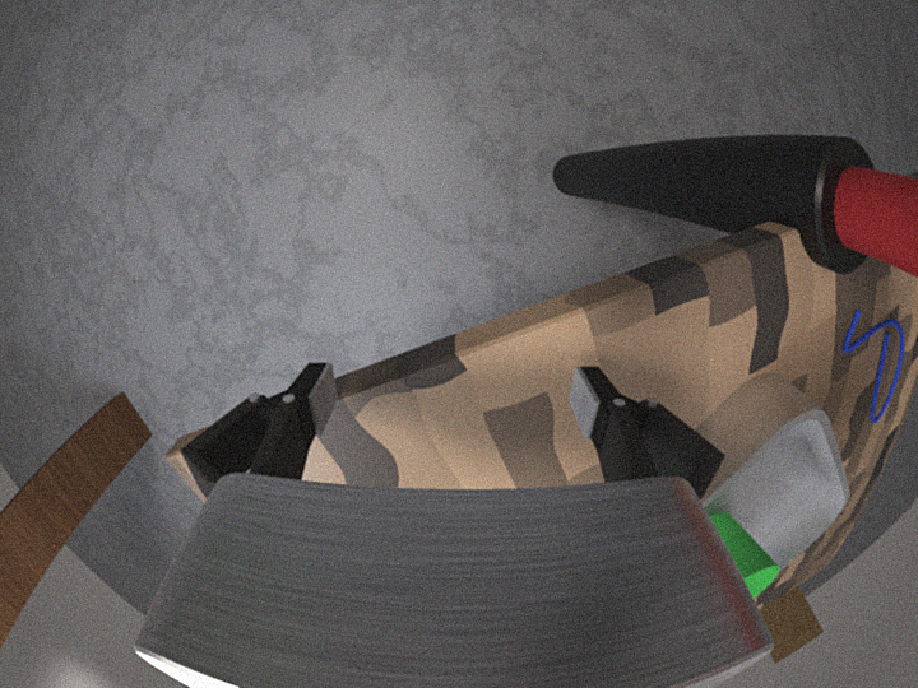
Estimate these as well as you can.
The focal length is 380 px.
(1) wrist cam: the point at (733, 501) above or below the jaws' center line, how far
[A] down: 5.8 inches [B] up: 5.8 inches
Solution: [A] down: 5.8 inches
(2) I need to center on the point at (778, 372). Shift left or right?
[A] left [B] right
Solution: [B] right
(3) left or right of the gripper, the point at (733, 501)?
[A] right [B] left
Solution: [A] right
(4) Quick check: fingertips to the point at (393, 358), along the approach axis, how far?
[A] 2.1 inches [B] 1.1 inches
Solution: [A] 2.1 inches
(5) how far left-right is the point at (393, 358) relative to the hand
[A] right: 1.4 inches [B] left: 1.4 inches
Solution: [B] left: 1.4 inches
